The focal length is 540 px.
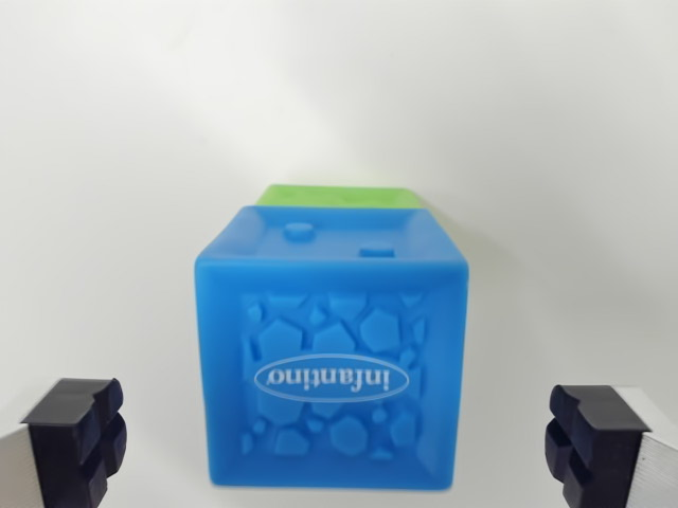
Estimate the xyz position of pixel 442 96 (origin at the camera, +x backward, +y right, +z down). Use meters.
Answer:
(-0.190, 0.034, -0.056)

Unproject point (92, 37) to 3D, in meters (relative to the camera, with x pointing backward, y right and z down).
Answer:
(-0.186, -0.087, -0.075)

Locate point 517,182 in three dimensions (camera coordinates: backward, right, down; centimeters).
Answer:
(-19.9, 6.3, -2.7)

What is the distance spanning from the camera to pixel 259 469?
0.117 m

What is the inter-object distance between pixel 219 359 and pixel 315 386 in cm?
2.0

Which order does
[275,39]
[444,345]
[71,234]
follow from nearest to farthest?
[444,345], [275,39], [71,234]

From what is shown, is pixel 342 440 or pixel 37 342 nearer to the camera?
pixel 342 440

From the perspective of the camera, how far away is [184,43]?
0.610 feet

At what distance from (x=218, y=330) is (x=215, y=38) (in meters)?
0.120

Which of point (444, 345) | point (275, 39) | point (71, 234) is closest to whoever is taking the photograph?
point (444, 345)

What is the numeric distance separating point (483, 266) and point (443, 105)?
6.3cm

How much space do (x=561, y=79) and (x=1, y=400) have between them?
25.5cm

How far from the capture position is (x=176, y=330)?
0.217m

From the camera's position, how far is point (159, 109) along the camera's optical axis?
0.192 m

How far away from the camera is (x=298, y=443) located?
4.55 inches

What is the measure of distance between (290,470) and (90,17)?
0.163 m

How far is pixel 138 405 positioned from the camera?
22.7 centimetres

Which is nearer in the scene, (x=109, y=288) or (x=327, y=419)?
(x=327, y=419)

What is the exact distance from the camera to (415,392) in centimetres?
11.2

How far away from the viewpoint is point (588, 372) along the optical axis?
221mm

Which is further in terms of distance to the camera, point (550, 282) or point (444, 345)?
point (550, 282)

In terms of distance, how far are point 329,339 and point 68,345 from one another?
156 millimetres

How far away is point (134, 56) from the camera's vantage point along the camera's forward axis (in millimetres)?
187
